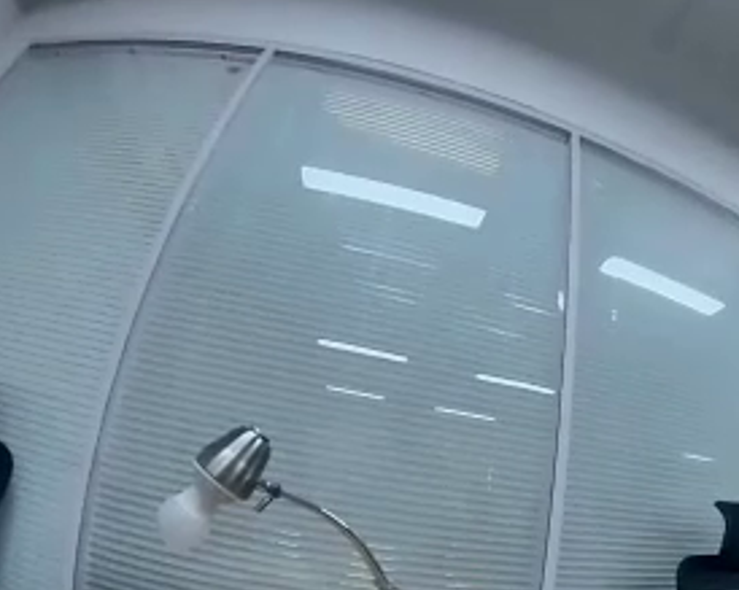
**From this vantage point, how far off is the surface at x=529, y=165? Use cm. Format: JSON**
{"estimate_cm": 127.3}

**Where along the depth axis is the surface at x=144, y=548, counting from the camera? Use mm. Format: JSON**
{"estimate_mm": 745}

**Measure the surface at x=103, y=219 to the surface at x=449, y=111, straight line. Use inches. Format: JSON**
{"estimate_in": 42.3}

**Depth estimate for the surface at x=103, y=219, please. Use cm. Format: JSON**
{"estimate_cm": 109.3}

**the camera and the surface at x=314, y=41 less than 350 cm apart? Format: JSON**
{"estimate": true}

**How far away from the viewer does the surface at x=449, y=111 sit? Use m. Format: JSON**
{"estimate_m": 1.349}

